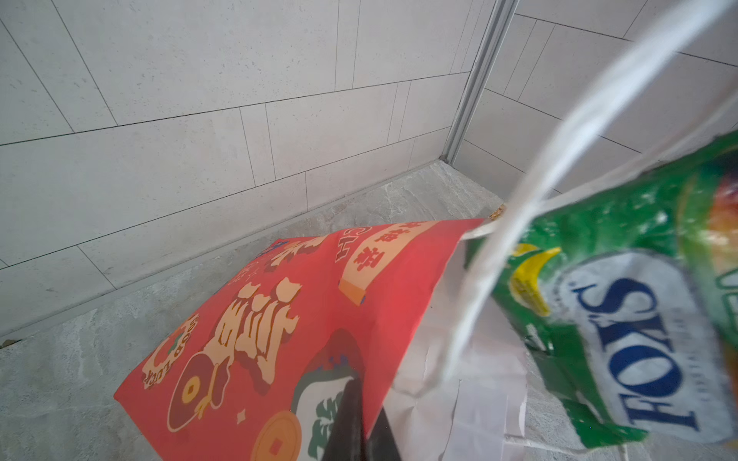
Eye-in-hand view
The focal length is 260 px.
Checking: how far is pixel (301, 284) from pixel (186, 15) (mm)? Just the number.
323
Distance from camera: which is greater, pixel (206, 373) or pixel (172, 172)?
pixel (172, 172)
please estimate depth for pixel (301, 284)
Report lengths in mm. Just the number.
149
How far apart are pixel (172, 172) and pixel (206, 373) in real space, point to point (mm)? Just the number.
309
Looking at this photo, what's the depth of pixel (203, 402) (mm)? Just the number.
143
Pixel (186, 15) is how far from the camera (mm)? Just the number.
279
nearer the camera? pixel (165, 72) or pixel (246, 73)
pixel (165, 72)
